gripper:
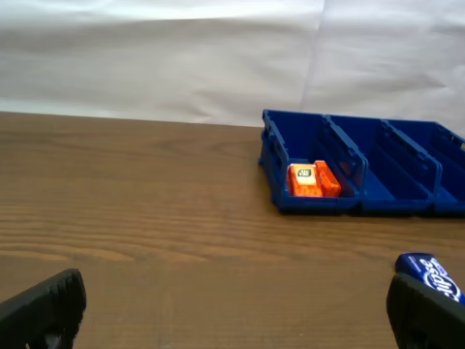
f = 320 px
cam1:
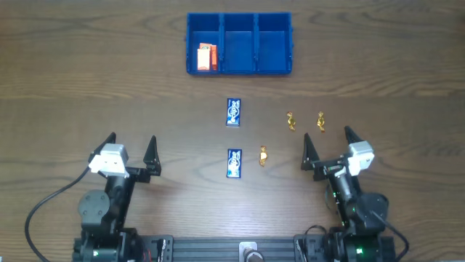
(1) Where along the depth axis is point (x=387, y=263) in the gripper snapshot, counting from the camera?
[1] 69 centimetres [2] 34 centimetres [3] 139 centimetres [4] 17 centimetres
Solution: [2]
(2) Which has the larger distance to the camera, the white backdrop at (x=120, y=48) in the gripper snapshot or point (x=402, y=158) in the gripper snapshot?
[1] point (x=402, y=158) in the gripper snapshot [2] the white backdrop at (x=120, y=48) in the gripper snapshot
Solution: [2]
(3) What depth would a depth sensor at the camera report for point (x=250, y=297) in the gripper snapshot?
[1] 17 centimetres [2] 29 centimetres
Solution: [2]
